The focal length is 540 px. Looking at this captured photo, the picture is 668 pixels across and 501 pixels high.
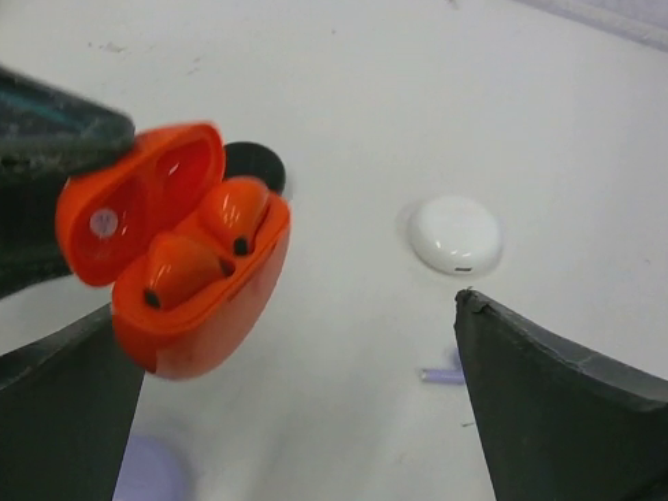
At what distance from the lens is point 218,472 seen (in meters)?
0.22

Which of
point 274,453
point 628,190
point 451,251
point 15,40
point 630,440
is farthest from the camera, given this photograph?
point 15,40

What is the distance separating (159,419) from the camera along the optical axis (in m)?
0.23

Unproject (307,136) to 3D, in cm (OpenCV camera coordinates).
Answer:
(-1.8, -7.5, 34.9)

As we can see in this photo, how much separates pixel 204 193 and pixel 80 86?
29.7 cm

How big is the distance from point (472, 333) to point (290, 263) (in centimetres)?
16.2

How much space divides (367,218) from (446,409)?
4.58 inches

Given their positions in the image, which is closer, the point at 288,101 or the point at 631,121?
the point at 288,101

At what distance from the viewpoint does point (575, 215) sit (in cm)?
33.2

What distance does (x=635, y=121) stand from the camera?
0.40 metres

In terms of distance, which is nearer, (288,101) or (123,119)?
(123,119)

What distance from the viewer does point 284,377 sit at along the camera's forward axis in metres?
0.25

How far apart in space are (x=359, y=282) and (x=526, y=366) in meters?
0.18

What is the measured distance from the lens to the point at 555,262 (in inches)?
12.11

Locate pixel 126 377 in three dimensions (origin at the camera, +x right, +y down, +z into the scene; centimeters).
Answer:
(-5.0, 3.0, 12.6)

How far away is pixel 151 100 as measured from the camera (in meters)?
0.35

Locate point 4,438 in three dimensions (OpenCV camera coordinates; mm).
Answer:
(-48, 27, 76)

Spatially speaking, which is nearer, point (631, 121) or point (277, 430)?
point (277, 430)

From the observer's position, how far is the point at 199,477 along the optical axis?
0.719 ft

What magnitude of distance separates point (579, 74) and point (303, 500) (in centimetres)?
37.9

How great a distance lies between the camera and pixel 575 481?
0.09 m

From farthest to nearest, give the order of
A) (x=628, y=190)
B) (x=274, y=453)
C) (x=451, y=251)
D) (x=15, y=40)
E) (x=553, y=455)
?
(x=15, y=40), (x=628, y=190), (x=451, y=251), (x=274, y=453), (x=553, y=455)

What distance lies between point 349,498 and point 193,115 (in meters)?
0.25
